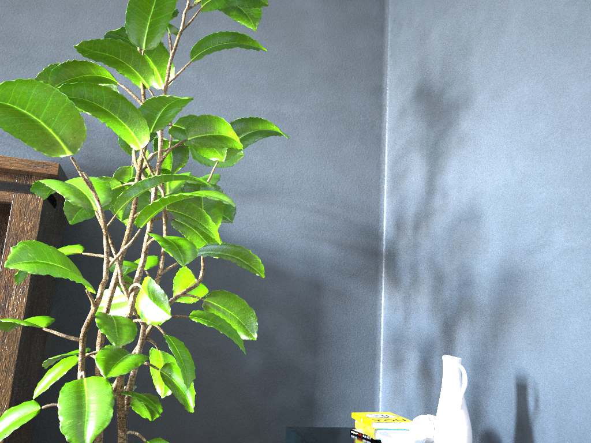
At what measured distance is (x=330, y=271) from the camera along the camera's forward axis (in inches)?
89.6

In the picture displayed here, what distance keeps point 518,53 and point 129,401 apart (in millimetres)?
1494

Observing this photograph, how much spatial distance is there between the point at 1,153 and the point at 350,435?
167 cm

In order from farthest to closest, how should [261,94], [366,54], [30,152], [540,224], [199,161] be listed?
[366,54], [261,94], [30,152], [199,161], [540,224]

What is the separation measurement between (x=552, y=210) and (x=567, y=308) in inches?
10.3

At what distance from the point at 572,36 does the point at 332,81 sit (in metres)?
1.25

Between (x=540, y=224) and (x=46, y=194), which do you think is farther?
(x=540, y=224)

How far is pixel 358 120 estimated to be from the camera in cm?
246

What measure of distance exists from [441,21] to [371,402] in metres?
1.62

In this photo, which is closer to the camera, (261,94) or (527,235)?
(527,235)

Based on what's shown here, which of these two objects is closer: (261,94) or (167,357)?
(167,357)

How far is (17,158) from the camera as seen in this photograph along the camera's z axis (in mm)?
1576

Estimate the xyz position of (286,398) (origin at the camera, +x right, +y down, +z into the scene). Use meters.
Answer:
(-0.04, 0.70, 2.12)

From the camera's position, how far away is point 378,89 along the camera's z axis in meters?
2.52

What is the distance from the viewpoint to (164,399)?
6.55 feet

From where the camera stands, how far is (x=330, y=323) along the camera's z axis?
7.32 ft

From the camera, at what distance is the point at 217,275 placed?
2141 mm

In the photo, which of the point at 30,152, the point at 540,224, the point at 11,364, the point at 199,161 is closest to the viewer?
the point at 540,224

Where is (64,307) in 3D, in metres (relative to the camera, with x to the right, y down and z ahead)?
(-0.89, 0.30, 1.96)

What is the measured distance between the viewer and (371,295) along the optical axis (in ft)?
7.57

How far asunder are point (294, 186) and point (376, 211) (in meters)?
0.41

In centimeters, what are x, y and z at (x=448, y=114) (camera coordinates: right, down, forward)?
(58, -44, 194)

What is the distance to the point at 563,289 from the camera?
4.25ft
